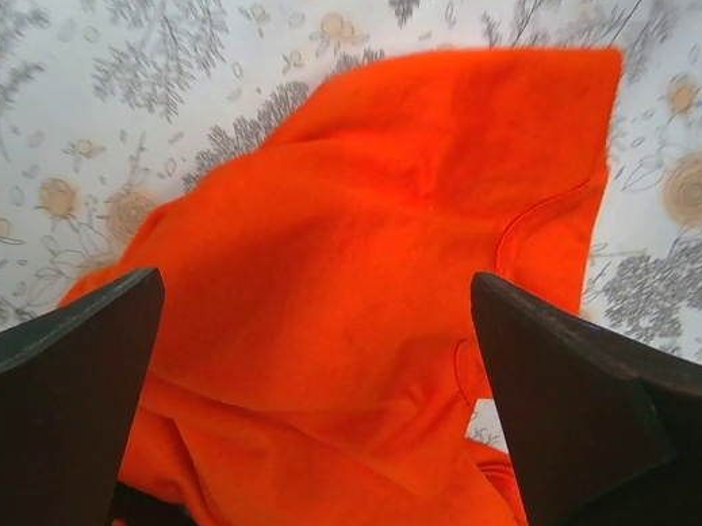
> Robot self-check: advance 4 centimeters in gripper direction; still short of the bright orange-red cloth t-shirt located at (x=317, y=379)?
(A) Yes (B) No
(B) No
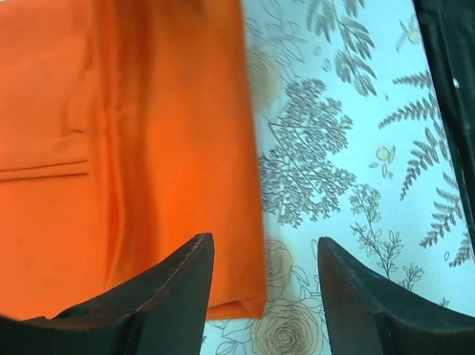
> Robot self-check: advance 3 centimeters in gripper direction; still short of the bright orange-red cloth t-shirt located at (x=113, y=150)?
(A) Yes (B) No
(A) Yes
